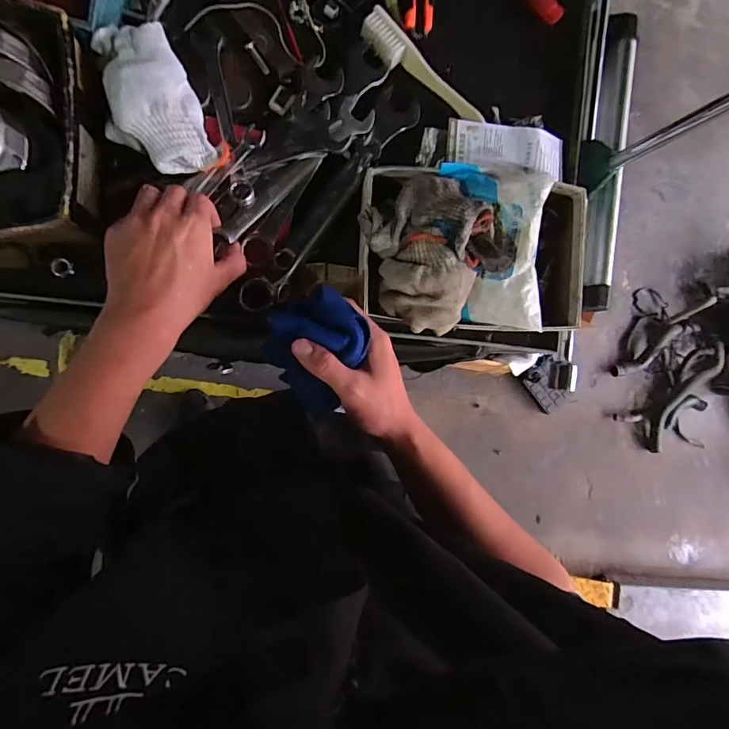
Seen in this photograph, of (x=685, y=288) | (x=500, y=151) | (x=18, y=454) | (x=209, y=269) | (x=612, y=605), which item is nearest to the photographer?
(x=18, y=454)

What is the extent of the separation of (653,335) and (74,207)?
69.69 inches

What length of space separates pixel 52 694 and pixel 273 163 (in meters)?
0.42

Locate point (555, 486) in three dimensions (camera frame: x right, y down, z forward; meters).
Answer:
(0.684, 0.439, 1.587)

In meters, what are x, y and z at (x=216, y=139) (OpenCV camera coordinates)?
(-0.138, -0.211, 0.413)

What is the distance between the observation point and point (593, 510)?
1.60 meters

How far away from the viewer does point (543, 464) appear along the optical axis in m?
1.57

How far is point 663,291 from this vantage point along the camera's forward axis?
160.4 cm

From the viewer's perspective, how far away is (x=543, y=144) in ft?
1.53

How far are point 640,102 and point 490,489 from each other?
1.62 m

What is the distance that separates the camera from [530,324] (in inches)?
16.71

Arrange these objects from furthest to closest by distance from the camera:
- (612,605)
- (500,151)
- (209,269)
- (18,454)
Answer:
(612,605) > (500,151) > (209,269) > (18,454)

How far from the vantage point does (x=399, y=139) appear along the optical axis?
45.3 cm

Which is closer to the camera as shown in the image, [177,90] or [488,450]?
[177,90]

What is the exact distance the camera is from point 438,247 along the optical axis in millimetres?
387

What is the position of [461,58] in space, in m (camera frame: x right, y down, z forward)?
(0.103, -0.326, 0.471)

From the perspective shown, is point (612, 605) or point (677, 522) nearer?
point (612, 605)

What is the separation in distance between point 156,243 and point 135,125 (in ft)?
0.39

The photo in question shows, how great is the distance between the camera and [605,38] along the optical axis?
0.51 m

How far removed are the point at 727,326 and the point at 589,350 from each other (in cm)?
53.8

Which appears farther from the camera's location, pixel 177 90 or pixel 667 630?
pixel 667 630

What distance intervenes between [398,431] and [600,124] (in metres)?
0.45

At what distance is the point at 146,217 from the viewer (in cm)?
34.1
